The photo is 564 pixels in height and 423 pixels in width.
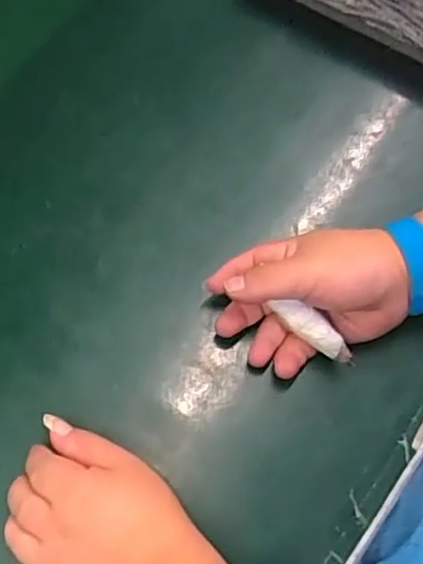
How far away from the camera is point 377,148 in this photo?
0.459m

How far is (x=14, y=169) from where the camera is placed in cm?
44.1

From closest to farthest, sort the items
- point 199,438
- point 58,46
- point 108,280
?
1. point 199,438
2. point 108,280
3. point 58,46

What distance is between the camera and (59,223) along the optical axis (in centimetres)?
44.5

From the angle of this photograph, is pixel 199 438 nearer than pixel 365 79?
Yes

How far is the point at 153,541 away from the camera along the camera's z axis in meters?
0.340

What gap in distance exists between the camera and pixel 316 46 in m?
0.473

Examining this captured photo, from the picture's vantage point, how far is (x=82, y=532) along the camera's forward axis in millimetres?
336

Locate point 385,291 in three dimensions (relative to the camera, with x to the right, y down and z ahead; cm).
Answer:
(9.9, 0.6, 36.5)

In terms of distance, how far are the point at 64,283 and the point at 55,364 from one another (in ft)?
0.187

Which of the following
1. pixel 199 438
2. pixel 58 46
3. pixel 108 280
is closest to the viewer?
pixel 199 438

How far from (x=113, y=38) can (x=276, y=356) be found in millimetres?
288

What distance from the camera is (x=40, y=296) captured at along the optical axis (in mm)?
430

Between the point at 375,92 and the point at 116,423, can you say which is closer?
the point at 116,423

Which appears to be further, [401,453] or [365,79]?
[365,79]

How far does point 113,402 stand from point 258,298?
0.119 metres

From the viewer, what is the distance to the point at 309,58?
47.4 centimetres

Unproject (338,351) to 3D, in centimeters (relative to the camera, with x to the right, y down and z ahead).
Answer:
(7.7, 4.2, 38.5)

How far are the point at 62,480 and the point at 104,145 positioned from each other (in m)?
0.243

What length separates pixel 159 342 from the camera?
16.58 inches

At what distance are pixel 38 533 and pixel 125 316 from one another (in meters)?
0.148

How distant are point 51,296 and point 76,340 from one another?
0.036 metres

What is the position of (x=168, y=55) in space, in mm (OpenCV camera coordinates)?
(-34, -176, 497)
